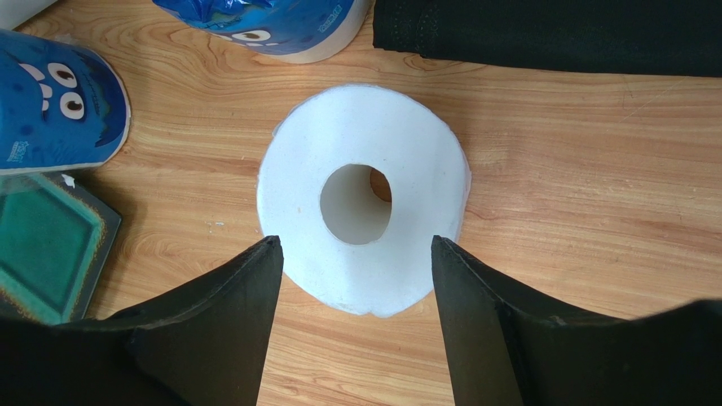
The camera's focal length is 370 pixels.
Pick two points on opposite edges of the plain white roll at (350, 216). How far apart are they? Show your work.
Actual span: about 10.9 cm
Edges: (311, 295), (410, 97)
Span in the image = sqrt((410 - 311)^2 + (295 - 97)^2) = 221 px
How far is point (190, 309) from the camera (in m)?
0.075
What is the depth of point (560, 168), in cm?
25.1
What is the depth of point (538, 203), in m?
0.259
